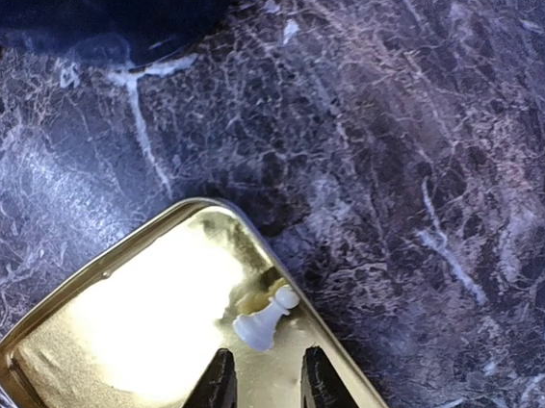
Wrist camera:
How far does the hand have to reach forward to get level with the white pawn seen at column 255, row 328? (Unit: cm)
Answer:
1.4 cm.
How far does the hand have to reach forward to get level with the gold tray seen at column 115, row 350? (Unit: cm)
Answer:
1.8 cm.
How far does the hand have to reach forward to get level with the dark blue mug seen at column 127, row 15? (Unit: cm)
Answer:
1.6 cm.
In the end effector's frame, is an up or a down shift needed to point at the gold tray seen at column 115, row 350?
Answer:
Down.
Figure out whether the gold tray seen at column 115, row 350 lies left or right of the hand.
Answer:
Left.
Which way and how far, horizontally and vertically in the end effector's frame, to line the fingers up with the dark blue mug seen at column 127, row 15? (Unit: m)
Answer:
0.034 m to the left, 0.097 m up.
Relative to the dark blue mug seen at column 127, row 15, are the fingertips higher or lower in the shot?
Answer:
Lower.
